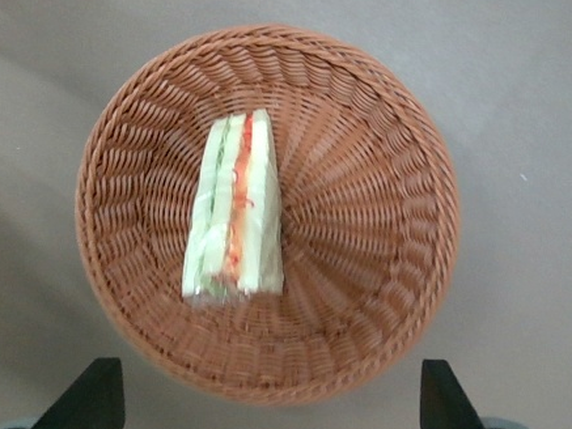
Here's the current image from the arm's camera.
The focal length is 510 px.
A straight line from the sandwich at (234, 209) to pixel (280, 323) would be 14.2 centimetres long.
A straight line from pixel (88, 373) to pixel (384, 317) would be 30.4 centimetres long.
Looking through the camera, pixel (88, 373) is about 13.8 centimetres away.
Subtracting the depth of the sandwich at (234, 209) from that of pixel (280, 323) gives 9.9 centimetres.
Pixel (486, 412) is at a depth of 45.2 centimetres.
